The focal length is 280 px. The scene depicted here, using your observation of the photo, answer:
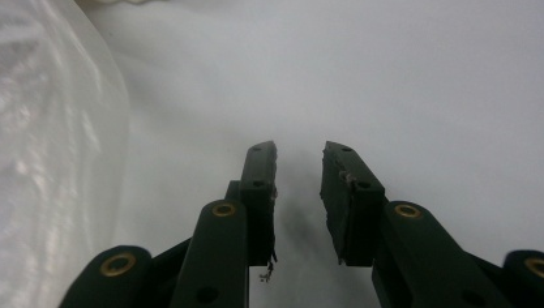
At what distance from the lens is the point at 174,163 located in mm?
150

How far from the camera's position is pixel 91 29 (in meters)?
0.198

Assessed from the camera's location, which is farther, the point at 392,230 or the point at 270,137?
the point at 270,137

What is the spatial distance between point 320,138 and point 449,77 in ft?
0.300

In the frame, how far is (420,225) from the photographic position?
0.067m

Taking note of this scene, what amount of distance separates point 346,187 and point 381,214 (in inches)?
0.46

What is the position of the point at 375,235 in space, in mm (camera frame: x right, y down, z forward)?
(28, 23, 78)

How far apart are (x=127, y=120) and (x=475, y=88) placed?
204 millimetres

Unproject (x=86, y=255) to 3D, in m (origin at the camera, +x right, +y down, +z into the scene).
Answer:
(-0.091, 0.050, 0.139)

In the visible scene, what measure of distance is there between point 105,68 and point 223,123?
94 millimetres

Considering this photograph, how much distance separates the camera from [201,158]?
0.150 metres

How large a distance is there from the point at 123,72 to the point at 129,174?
0.233 ft

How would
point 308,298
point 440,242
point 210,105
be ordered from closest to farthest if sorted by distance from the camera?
point 440,242, point 308,298, point 210,105

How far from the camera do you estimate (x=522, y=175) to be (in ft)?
0.444

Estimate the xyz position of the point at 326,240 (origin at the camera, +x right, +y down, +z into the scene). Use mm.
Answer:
(24, 38, 125)

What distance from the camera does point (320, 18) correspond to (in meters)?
0.197

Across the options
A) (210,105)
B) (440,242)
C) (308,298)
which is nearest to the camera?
(440,242)

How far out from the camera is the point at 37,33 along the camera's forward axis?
0.628 feet

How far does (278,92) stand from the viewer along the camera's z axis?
0.163 metres

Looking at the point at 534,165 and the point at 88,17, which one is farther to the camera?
the point at 88,17

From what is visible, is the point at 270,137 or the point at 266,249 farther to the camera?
the point at 270,137

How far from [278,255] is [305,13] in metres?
0.164

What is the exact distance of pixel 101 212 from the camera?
0.145 meters
